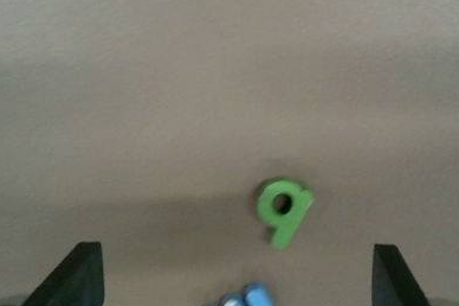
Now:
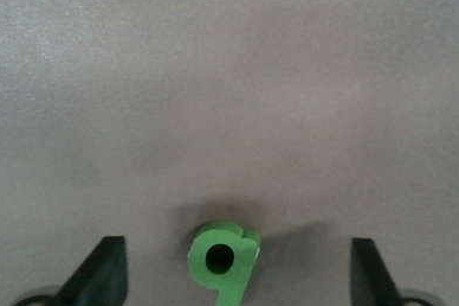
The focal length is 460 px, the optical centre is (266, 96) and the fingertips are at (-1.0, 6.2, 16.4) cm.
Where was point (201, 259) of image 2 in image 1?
[269, 202]
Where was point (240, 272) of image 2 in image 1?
[296, 216]
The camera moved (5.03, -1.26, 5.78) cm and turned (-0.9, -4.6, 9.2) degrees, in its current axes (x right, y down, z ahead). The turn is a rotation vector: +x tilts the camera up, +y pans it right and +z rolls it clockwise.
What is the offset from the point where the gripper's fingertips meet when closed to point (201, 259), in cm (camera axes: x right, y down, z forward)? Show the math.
Match in image 1: (269, 202)
Lens distortion: small
With the camera's turn undone = (269, 202) rotated by (0.9, 4.6, -9.2) degrees = (322, 190)
Shift in x = 322 - 201 = 121 px
Pixels from centre = 322 - 266 = 56 px
Depth = (focal length * move right - pixels from centre * move ahead) / shift = (460 * 5.03 - 56 * 5.78) / 121 = (2313.8 - 323.68) / 121 = 1990.12 / 121 = 16.4 cm
Right of the camera = (x - centre x) * depth / focal length = (201 - 266) * 16.4 / 460 = -2.3 cm
Down from the camera = (y - centre y) * depth / focal length = (259 - 96) * 16.4 / 460 = 5.8 cm
From the fingertips = (right, down, depth) - fingertips = (-2.3, 5.8, 16.4) - (-1.0, 6.2, 16.4) = (-1.3, -0.4, 0.0) cm
Between the fingers? yes
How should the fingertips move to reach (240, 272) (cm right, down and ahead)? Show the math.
Match in image 1: (296, 216)
Lens distortion: small
With the camera's turn undone = (296, 216) rotated by (0.9, 4.6, -9.2) degrees = (351, 200)
Shift in x = 351 - 240 = 111 px
Pixels from centre = 351 - 266 = 85 px
Depth = (focal length * move right - pixels from centre * move ahead) / shift = (460 * 5.03 - 85 * 5.78) / 111 = (2313.8 - 491.3) / 111 = 1822.5 / 111 = 16.4 cm
Right of the camera = (x - centre x) * depth / focal length = (240 - 266) * 16.4 / 460 = -0.9 cm
Down from the camera = (y - centre y) * depth / focal length = (272 - 96) * 16.4 / 460 = 6.3 cm
From the fingertips = (right, down, depth) - fingertips = (-0.9, 6.3, 16.4) - (-1.0, 6.2, 16.4) = (0.1, 0.1, 0.0) cm
Between the fingers? yes
